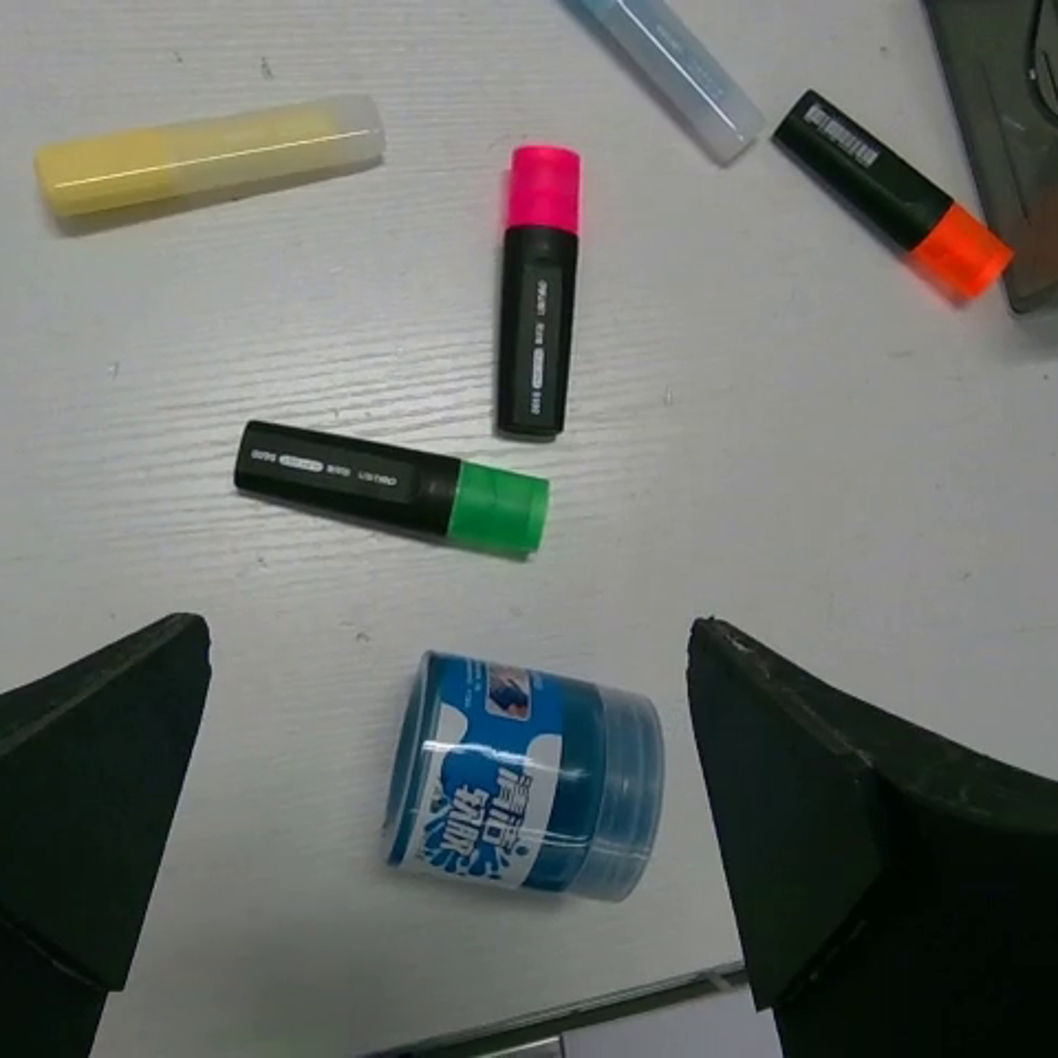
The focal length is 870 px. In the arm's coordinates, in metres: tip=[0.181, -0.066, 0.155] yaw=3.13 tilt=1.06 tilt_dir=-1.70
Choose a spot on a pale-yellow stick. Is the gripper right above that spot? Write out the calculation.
Pale-yellow stick: pixel (208, 155)
Where the gripper would land: (378, 657)
Offset right in the image ≈ -0.063 m
Offset up in the image ≈ 0.167 m
Image right, in the arm's axes = (cos(yaw), sin(yaw)) = (cos(3.13), sin(3.13)) = (-1.000, 0.012)
Image up, in the arm's axes = (-sin(yaw), cos(yaw)) = (-0.012, -1.000)
Move = offset right * image right + offset up * image up = -0.063 * (-1.000, 0.012) + 0.167 * (-0.012, -1.000) = (0.061, -0.168) m
Goal = tip + move = (0.181, -0.066) + (0.061, -0.168) = (0.242, -0.234) m
Distance to move = sqrt(0.061^2 + (-0.168)^2) = 0.179 m
Lined up (within 0.02 m)? 0.179 >= 0.02, so no
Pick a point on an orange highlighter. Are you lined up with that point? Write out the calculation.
Orange highlighter: pixel (889, 197)
Where the gripper would land: (378, 657)
Offset right in the image ≈ 0.194 m
Offset up in the image ≈ 0.178 m
Image right, in the arm's axes = (cos(yaw), sin(yaw)) = (cos(3.13), sin(3.13)) = (-1.000, 0.012)
Image up, in the arm's axes = (-sin(yaw), cos(yaw)) = (-0.012, -1.000)
Move = offset right * image right + offset up * image up = 0.194 * (-1.000, 0.012) + 0.178 * (-0.012, -1.000) = (-0.196, -0.176) m
Goal = tip + move = (0.181, -0.066) + (-0.196, -0.176) = (-0.015, -0.242) m
Distance to move = sqrt((-0.196)^2 + (-0.176)^2) = 0.263 m
Lined up (within 0.02 m)? 0.263 >= 0.02, so no
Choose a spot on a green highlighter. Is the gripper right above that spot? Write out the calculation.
Green highlighter: pixel (397, 483)
Where the gripper would land: (378, 657)
Offset right in the image ≈ 0.004 m
Offset up in the image ≈ 0.056 m
Image right, in the arm's axes = (cos(yaw), sin(yaw)) = (cos(3.13), sin(3.13)) = (-1.000, 0.012)
Image up, in the arm's axes = (-sin(yaw), cos(yaw)) = (-0.012, -1.000)
Move = offset right * image right + offset up * image up = 0.004 * (-1.000, 0.012) + 0.056 * (-0.012, -1.000) = (-0.005, -0.056) m
Goal = tip + move = (0.181, -0.066) + (-0.005, -0.056) = (0.176, -0.122) m
Distance to move = sqrt((-0.005)^2 + (-0.056)^2) = 0.056 m
Lined up (within 0.02 m)? 0.056 >= 0.02, so no
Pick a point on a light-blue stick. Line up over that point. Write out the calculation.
Light-blue stick: pixel (668, 62)
Where the gripper would land: (378, 657)
Offset right in the image ≈ 0.105 m
Offset up in the image ≈ 0.225 m
Image right, in the arm's axes = (cos(yaw), sin(yaw)) = (cos(3.13), sin(3.13)) = (-1.000, 0.012)
Image up, in the arm's axes = (-sin(yaw), cos(yaw)) = (-0.012, -1.000)
Move = offset right * image right + offset up * image up = 0.105 * (-1.000, 0.012) + 0.225 * (-0.012, -1.000) = (-0.108, -0.224) m
Goal = tip + move = (0.181, -0.066) + (-0.108, -0.224) = (0.073, -0.290) m
Distance to move = sqrt((-0.108)^2 + (-0.224)^2) = 0.249 m
Lined up to begin with (within 0.02 m)? 0.249 >= 0.02, so no
